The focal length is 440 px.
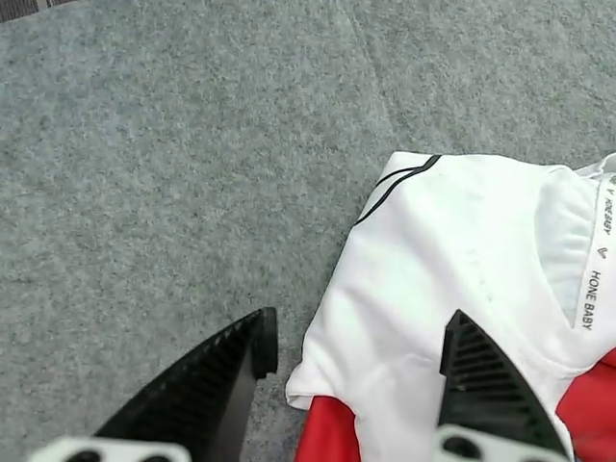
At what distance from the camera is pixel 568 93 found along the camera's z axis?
28.4 centimetres

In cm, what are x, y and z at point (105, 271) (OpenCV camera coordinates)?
(-10.4, 2.4, 23.7)

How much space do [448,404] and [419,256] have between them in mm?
124

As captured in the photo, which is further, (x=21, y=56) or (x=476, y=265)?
(x=21, y=56)

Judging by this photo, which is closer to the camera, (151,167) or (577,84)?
(151,167)

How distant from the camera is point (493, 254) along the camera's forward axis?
203 millimetres

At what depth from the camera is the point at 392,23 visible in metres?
0.28

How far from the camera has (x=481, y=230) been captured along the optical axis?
0.21 meters

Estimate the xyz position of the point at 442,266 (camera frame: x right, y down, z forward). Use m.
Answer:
(0.066, 0.018, 0.201)

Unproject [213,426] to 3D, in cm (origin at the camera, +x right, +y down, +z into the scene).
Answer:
(-1.6, 3.8, 8.4)

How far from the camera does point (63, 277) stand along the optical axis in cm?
23.5

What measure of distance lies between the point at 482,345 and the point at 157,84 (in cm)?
22.3

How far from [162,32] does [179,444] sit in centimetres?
24.2

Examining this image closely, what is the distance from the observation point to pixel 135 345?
9.21 inches

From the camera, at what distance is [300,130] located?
0.26 metres

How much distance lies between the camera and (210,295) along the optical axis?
0.24 metres

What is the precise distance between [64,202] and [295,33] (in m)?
0.17

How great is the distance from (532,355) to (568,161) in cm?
14.2

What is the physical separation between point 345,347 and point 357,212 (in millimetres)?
81

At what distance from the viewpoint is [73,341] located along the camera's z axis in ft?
0.76

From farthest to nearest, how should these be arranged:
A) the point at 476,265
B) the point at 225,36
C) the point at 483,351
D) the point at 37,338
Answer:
the point at 225,36
the point at 37,338
the point at 476,265
the point at 483,351

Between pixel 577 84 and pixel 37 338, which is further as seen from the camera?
pixel 577 84

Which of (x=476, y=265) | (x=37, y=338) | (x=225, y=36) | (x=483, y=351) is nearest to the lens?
(x=483, y=351)
